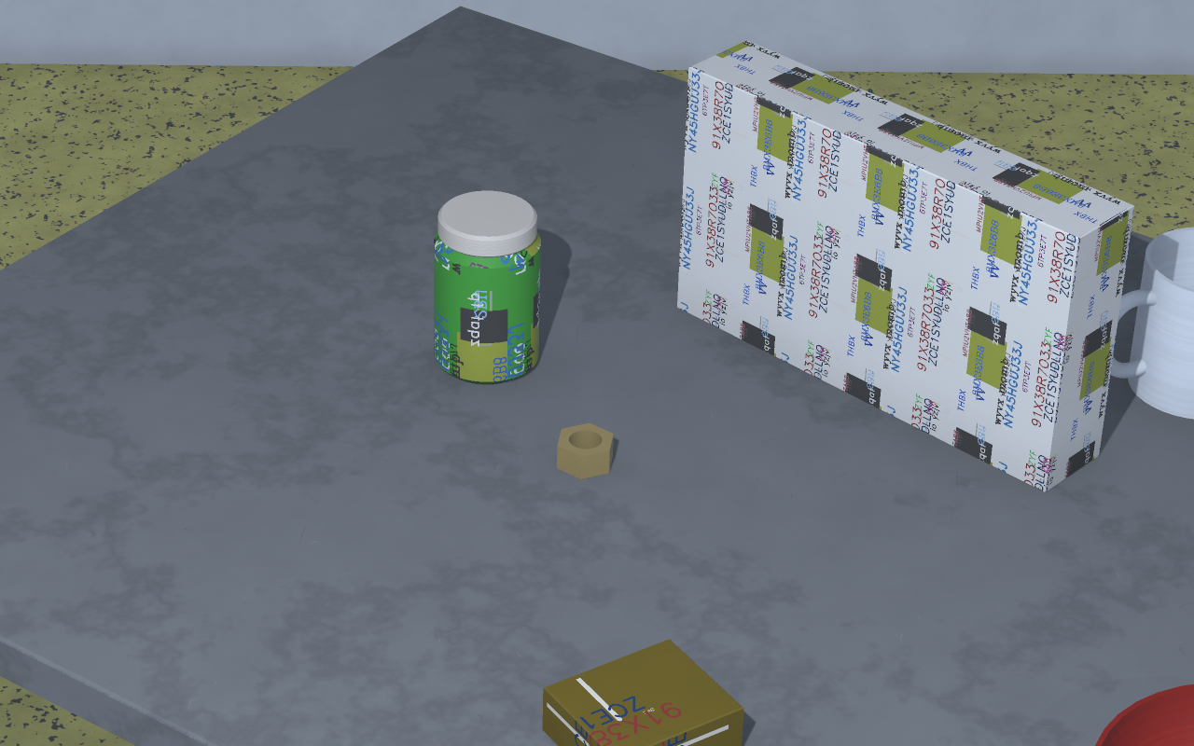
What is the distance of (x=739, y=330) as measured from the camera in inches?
76.43

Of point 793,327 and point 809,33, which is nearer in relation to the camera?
point 793,327

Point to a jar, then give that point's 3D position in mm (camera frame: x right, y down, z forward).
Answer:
(487, 287), at (-68, -53, 1845)

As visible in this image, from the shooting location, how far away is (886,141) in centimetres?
180.2

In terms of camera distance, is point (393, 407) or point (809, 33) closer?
point (393, 407)

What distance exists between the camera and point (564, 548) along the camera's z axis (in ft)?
5.725

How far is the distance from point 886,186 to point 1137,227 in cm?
184.7

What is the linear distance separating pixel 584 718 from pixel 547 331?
0.434m

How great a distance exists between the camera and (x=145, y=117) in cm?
375.0

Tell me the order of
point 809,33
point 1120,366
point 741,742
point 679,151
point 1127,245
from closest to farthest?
point 741,742 → point 1127,245 → point 1120,366 → point 679,151 → point 809,33

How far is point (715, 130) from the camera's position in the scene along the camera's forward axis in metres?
1.884

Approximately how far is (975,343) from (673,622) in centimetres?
26.8

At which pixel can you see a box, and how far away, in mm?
[902, 261], 1814 mm

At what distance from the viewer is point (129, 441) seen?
1.827 metres

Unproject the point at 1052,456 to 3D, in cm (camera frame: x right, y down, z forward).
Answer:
(27.4, 5.0, 179.4)

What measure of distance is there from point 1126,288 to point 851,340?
245mm

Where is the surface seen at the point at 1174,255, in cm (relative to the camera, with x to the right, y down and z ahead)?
(37.0, -7.5, 190.6)

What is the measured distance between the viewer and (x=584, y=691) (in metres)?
1.586

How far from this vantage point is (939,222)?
178.0cm
